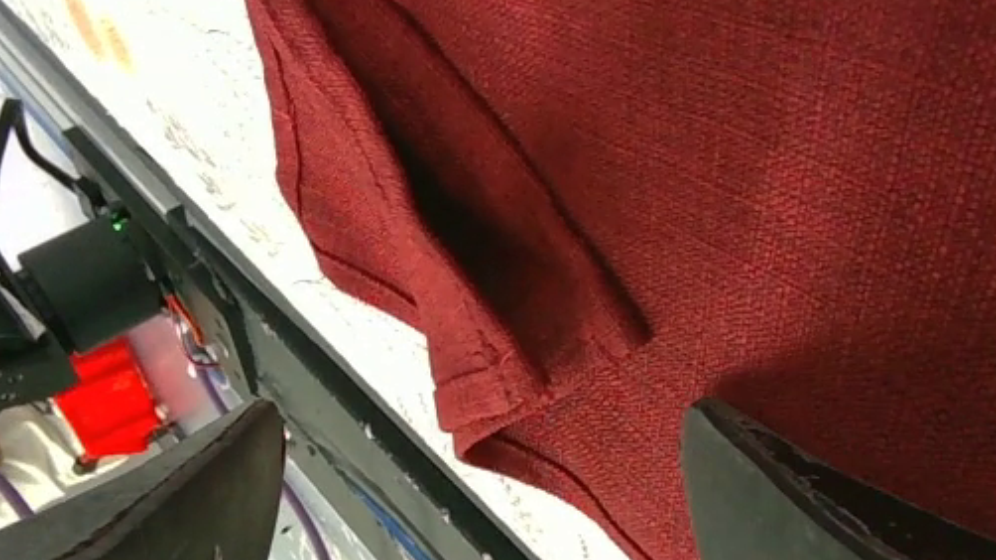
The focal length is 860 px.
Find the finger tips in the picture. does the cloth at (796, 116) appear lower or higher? higher
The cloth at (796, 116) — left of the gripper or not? no
